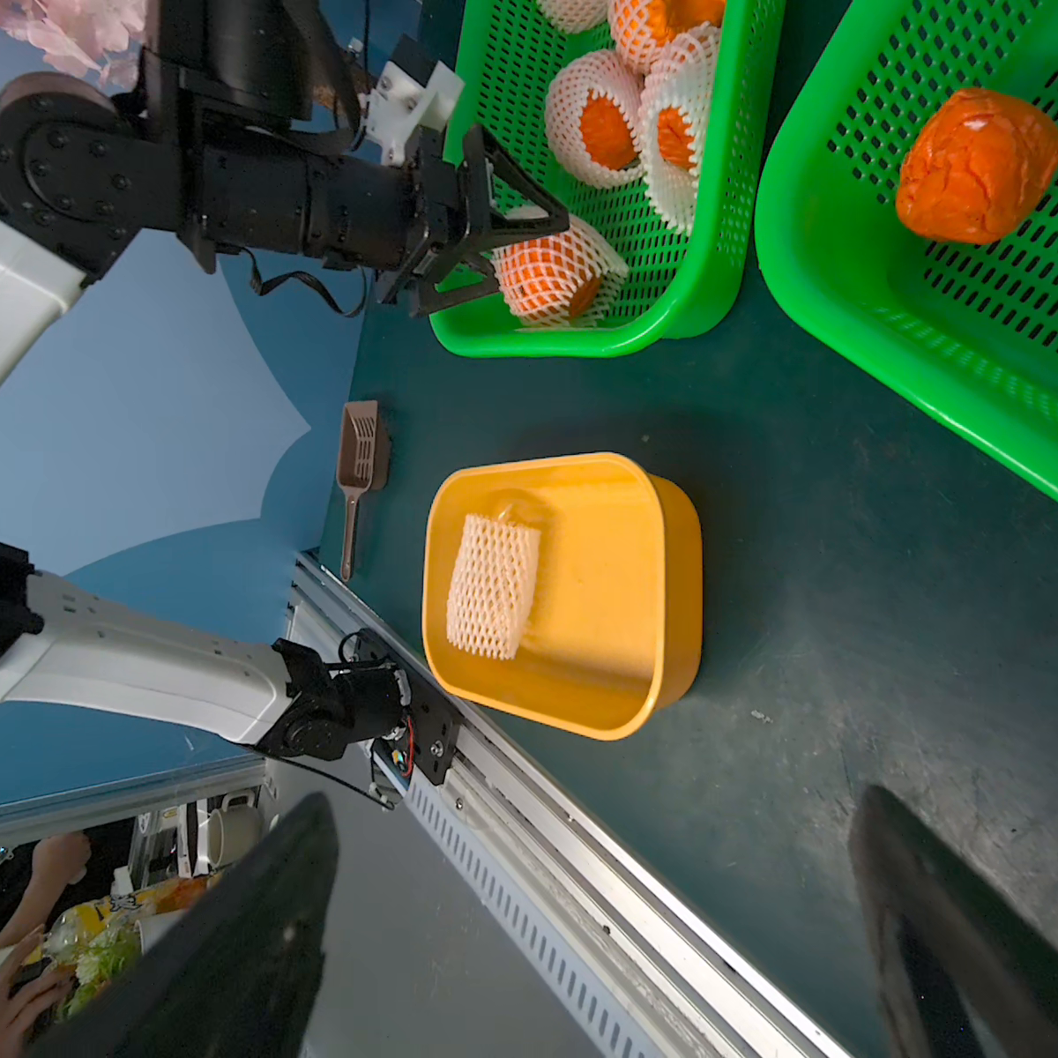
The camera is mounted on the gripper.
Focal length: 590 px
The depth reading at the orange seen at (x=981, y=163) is 24.9 cm.
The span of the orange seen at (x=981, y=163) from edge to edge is 5.7 cm.
